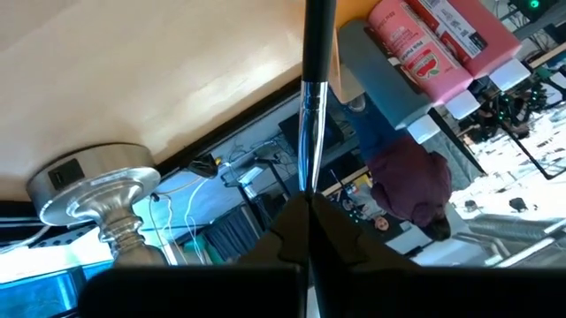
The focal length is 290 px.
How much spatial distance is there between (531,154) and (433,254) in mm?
1520

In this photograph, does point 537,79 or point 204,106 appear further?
point 537,79

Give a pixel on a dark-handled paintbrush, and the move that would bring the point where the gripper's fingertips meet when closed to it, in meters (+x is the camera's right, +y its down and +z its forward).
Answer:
(313, 53), offset (-0.002, -0.047, -0.031)

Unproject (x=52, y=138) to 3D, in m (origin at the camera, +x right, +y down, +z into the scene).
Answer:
(-0.205, -0.017, 0.254)

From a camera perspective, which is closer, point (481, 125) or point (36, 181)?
point (36, 181)

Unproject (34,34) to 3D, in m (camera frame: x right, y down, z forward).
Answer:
(-0.150, -0.074, 0.173)

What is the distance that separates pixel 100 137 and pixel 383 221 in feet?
11.287

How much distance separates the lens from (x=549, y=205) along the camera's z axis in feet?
9.985

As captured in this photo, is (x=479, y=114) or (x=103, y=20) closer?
(x=103, y=20)

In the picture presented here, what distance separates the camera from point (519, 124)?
3.071 metres

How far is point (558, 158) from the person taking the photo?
2.959 meters

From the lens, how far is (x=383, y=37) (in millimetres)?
339

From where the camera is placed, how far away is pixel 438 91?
31.0 centimetres

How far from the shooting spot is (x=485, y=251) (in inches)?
126.68

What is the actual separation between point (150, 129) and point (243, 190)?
3325 millimetres

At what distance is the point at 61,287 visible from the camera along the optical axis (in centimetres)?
297.5

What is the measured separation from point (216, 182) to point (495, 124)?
327.4cm

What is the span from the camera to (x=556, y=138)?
2.963 metres
